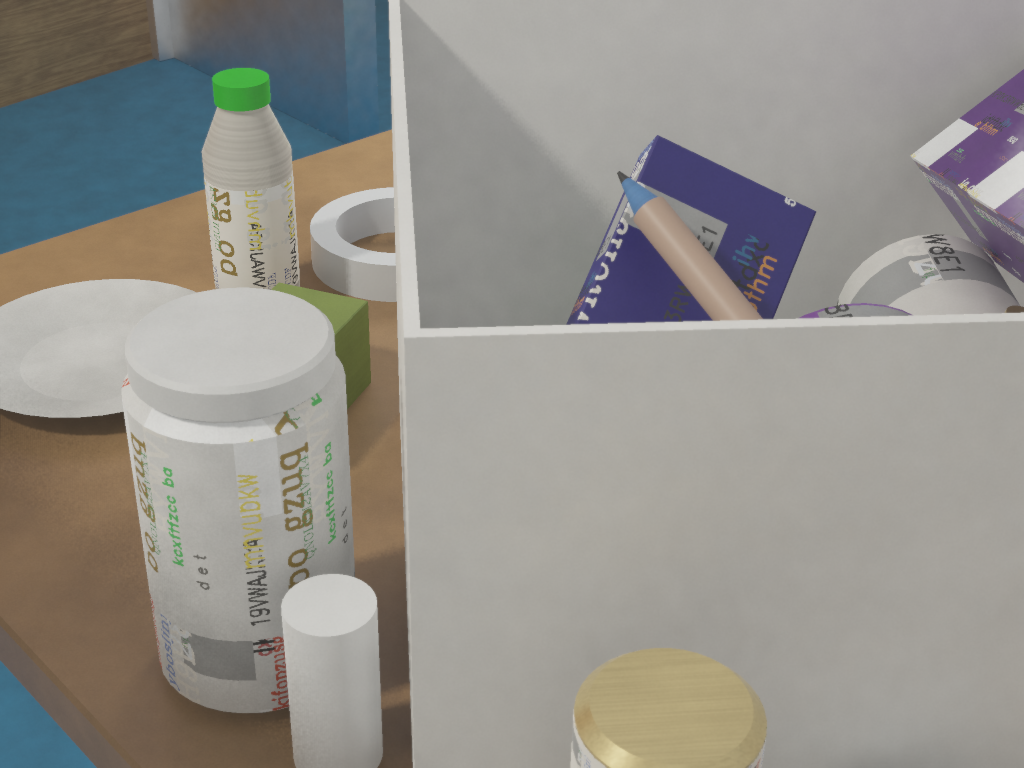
Input: camera to the cylinder @ (333, 672) distance pls
Output: ~53.0 cm.
Input: Give me the depth of the jar @ (235, 482).
Output: ~52.5 cm.
Input: For this image, is the camera closer to the point at (447, 374) or not, when compared with the bottle @ (249, 186)?
Output: Yes.
Input: What's nearer the camera in this picture, the point at (167, 759) or the plate @ (73, 345)?
Output: The point at (167, 759).
Input: Depth estimate for the point at (821, 15), please.
Output: ~67.7 cm.
